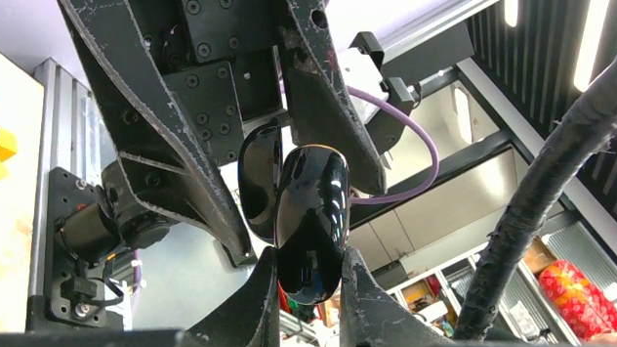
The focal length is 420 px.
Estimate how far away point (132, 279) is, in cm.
54.9
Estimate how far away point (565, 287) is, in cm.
315.6
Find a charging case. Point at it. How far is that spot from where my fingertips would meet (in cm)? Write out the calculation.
Where the fingertips would meet: at (313, 258), depth ≈ 14.9 cm
Charging case: at (311, 219), depth ≈ 12.0 cm
Ahead = object depth − fingertip depth = 12.0 − 14.9 = -2.9 cm
Right of the fingertips ≈ 0.0 cm
Down from the fingertips ≈ -1.5 cm
Total distance = √(ahead² + right² + down²) = √((-2.9)² + 0.0² + (-1.5)²) = 3.3 cm
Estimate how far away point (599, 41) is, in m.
2.76
